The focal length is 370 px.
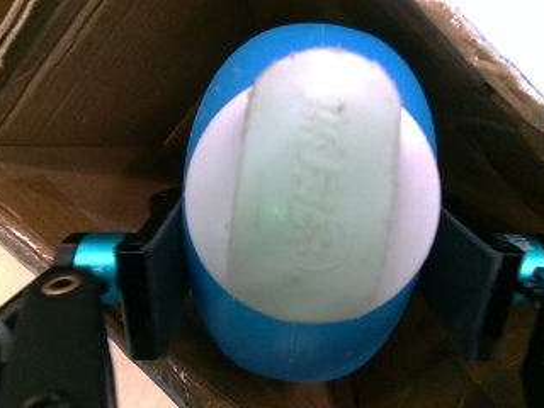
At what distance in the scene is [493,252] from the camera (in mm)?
73

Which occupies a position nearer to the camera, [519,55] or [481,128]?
[481,128]

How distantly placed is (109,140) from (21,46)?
84 mm

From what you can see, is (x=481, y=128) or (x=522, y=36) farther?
(x=522, y=36)

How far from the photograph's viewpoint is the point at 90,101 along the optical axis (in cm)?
12.4

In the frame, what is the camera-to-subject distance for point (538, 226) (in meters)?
0.098

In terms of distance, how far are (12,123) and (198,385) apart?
0.084m

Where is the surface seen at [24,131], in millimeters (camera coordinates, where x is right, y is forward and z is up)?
(-72, 106, 21)

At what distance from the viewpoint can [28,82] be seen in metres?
0.091

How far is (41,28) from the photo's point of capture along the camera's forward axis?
81 millimetres

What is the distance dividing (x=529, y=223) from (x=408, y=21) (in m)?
0.072

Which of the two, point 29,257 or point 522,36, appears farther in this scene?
point 522,36

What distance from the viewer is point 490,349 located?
7.7 cm

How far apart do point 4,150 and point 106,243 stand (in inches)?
2.14

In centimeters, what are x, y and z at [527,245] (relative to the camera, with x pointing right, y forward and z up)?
(5.3, 7.7, -0.9)

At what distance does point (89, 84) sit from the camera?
0.379 feet

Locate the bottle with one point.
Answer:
(313, 204)

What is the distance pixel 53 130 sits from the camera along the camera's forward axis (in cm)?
11.9
